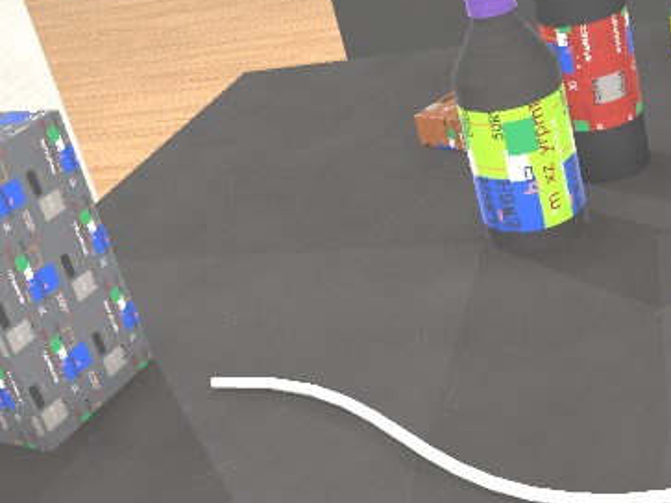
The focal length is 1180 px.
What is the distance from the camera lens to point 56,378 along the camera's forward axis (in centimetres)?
68.7

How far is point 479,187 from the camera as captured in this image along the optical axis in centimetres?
75.0

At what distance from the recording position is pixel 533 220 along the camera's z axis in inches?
29.01

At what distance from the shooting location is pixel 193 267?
2.824 ft

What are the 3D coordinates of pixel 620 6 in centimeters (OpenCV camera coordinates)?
(18.7, -16.1, 76.2)

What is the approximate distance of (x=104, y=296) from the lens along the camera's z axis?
0.716 metres

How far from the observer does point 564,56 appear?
0.774m

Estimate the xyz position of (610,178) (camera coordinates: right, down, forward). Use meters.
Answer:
(0.191, -0.051, 0.805)

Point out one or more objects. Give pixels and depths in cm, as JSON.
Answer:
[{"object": "bottle", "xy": [585, 19], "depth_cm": 75.5}]

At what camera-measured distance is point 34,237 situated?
67.0 cm

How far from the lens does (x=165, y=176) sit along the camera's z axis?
3.423ft
